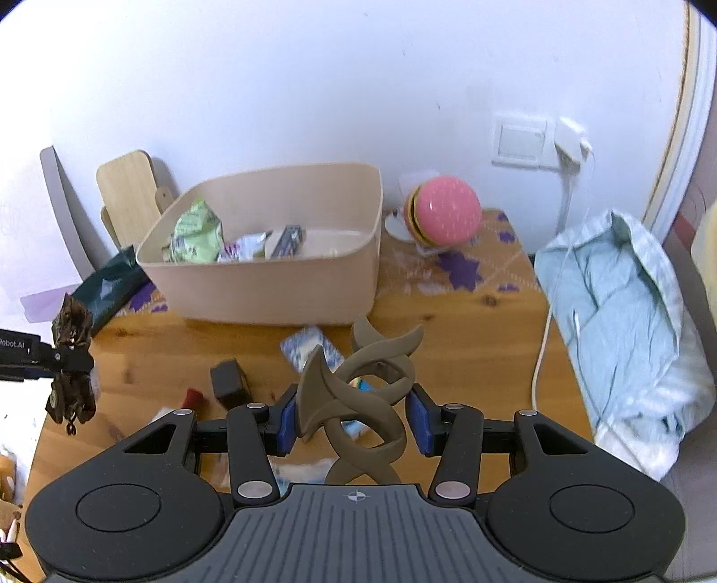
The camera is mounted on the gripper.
please estimate depth for the wooden table at <469, 359>
Use cm. Roughly is fine. Don't use digits. Answer: thirty-five centimetres
Find the depth of the green snack bag at <198, 233>. Use cm. Roughly is fine. Don't use digits. Answer: thirty-eight centimetres
Need to know the nearer one: the spot at pixel <170, 358> or the beige bin at <268, 287>. Answer: the beige bin at <268, 287>
please estimate depth for the small dark block at <228, 378>
Use cm. Roughly is fine. Don't use digits. Answer: thirty-two centimetres
I'm trying to tell which is farther from the camera, the spot at pixel <357, 257> or the spot at pixel <317, 337>. Answer: the spot at pixel <317, 337>
